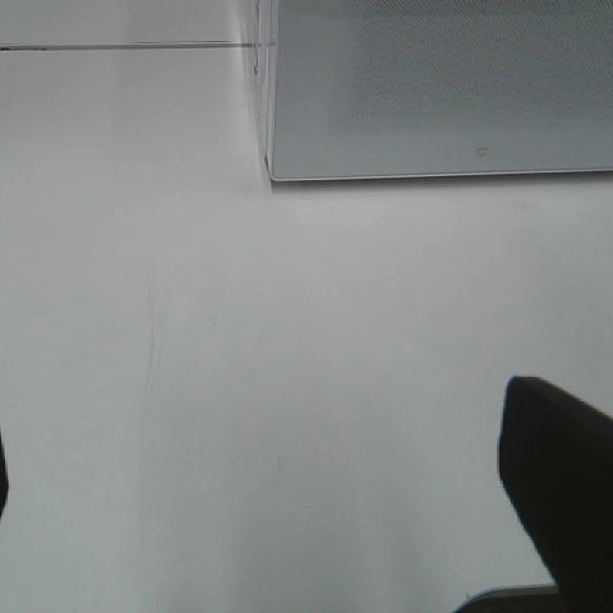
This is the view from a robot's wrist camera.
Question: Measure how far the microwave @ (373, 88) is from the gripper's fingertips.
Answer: The gap is 388 mm.

